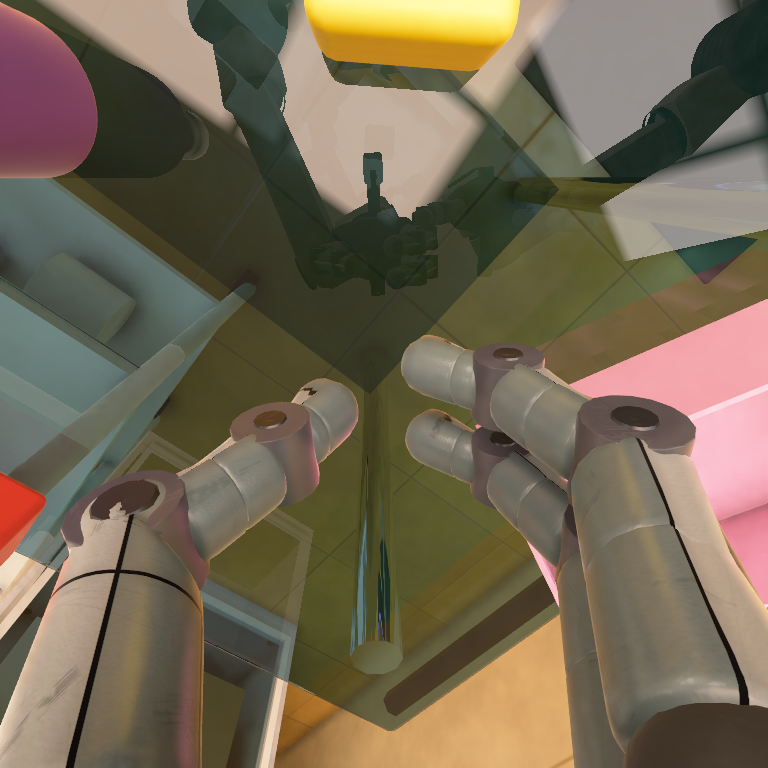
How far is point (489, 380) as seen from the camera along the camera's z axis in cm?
10.0

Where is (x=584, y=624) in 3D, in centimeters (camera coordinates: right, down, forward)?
(3.1, 3.7, 7.0)

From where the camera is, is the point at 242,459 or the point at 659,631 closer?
the point at 659,631

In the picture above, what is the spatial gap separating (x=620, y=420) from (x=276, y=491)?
6.8 centimetres

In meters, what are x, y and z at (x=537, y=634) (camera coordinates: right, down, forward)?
(0.381, 0.621, 1.118)

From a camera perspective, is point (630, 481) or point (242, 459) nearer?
point (630, 481)

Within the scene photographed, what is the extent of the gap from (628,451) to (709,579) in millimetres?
21

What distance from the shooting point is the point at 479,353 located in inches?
4.16

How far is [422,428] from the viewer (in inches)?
4.91

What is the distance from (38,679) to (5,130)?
172 mm

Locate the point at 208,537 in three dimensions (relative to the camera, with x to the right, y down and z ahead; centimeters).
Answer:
(-3.3, 2.9, 8.4)

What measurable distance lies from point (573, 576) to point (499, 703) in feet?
4.172

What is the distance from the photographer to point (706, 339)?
0.229 meters

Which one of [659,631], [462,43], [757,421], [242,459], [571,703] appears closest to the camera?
[659,631]

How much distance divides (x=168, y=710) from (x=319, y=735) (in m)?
1.896

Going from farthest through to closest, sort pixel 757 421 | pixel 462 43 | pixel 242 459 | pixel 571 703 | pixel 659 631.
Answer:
pixel 757 421, pixel 462 43, pixel 242 459, pixel 571 703, pixel 659 631

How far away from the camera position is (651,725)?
0.039m

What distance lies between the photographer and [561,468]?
0.270 feet

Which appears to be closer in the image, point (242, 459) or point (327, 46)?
point (242, 459)

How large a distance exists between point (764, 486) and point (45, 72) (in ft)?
1.361

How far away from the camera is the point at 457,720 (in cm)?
114.9

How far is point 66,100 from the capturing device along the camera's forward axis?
0.170m

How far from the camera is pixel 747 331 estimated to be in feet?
0.720
